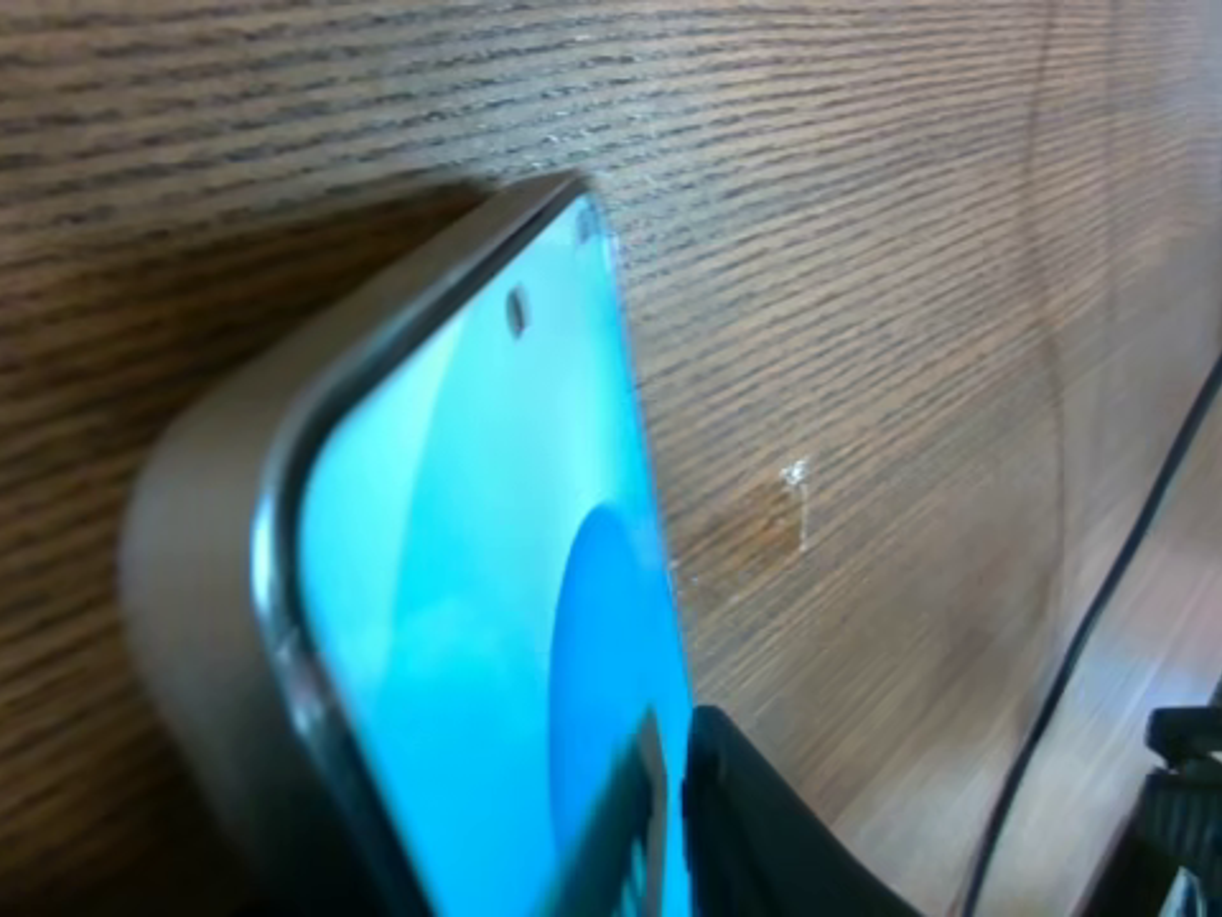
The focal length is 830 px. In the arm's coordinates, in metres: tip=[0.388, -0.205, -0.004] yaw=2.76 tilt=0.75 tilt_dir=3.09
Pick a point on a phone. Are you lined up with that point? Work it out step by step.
Phone: pixel (403, 612)
Spot straight below the gripper: (568, 752)
Gap right in the picture: about -0.028 m
Gap up in the picture: about 0.031 m
Picture right, in the arm's axes = (cos(yaw), sin(yaw)) = (cos(2.76), sin(2.76)) = (-0.928, 0.372)
Picture up, in the arm's axes = (-sin(yaw), cos(yaw)) = (-0.372, -0.928)
Move = gap right * picture right + gap up * picture up = -0.028 * (-0.928, 0.372) + 0.031 * (-0.372, -0.928) = (0.014, -0.039) m
Goal = tip + move = (0.388, -0.205) + (0.014, -0.039) = (0.402, -0.244) m
Length of the move = sqrt(0.014^2 + (-0.039)^2) = 0.041 m
Lined up (within 0.02 m)? 0.041 >= 0.02, so no
